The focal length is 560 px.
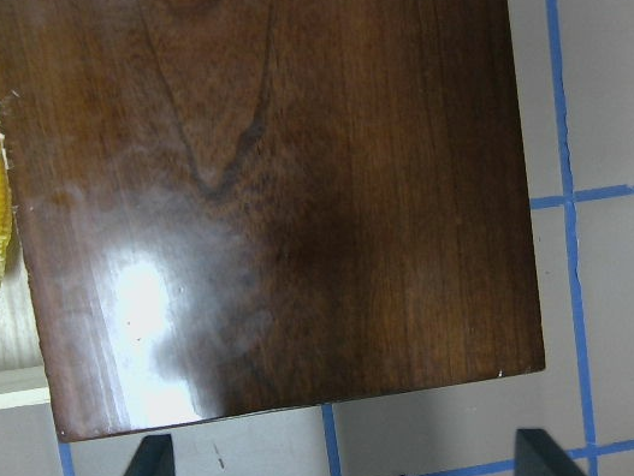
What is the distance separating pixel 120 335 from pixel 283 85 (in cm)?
15.0

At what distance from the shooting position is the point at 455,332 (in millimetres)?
291

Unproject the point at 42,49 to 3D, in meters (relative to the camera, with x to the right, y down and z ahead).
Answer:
(-0.132, -0.091, 0.265)

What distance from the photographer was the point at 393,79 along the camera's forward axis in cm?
27.9

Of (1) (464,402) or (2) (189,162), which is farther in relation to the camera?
(1) (464,402)

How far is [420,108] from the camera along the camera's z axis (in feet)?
0.922

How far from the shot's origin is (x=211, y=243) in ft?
0.915

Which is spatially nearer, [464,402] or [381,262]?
[381,262]

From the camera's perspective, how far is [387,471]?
52.1 centimetres

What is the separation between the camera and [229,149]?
10.85 inches

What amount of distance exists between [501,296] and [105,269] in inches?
7.94

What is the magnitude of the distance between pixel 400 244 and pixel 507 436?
0.333 metres

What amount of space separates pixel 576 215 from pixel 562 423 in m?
0.196

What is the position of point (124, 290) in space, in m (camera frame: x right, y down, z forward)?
(-0.097, 0.026, 0.277)

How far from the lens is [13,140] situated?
0.267m

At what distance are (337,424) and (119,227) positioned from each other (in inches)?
12.59

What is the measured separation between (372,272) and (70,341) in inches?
6.17

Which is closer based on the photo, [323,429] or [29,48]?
[29,48]

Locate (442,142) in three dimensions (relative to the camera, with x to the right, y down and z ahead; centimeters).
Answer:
(6.3, -4.8, 28.3)

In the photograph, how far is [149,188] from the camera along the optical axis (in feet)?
0.900

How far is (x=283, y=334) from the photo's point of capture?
0.285 m
